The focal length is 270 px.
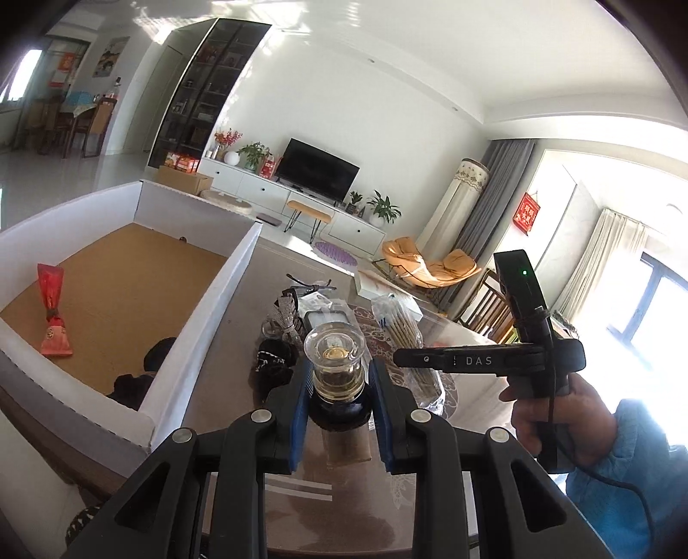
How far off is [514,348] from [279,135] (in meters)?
3.236

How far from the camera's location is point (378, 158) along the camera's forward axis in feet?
9.160

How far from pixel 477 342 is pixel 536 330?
78.7 centimetres

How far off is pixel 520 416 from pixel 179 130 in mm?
3760

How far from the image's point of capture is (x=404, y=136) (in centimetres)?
268.0

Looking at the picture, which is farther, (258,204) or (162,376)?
(258,204)

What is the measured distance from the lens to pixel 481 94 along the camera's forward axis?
208.4 cm

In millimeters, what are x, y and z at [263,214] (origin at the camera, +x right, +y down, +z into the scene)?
(-827, -946, 2790)

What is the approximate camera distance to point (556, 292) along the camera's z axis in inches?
103.93

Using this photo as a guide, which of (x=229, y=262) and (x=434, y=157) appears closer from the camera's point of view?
(x=229, y=262)

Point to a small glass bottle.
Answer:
(336,366)

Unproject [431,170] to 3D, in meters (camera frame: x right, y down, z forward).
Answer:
(1.167, -1.580, 2.858)

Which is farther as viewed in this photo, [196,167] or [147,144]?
[147,144]

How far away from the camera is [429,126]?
262.1 cm

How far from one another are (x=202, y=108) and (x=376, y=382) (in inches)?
140.91

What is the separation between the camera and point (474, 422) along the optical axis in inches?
16.79

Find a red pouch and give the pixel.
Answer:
(51,314)

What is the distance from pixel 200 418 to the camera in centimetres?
22.5

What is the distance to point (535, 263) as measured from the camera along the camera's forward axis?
8.060 feet
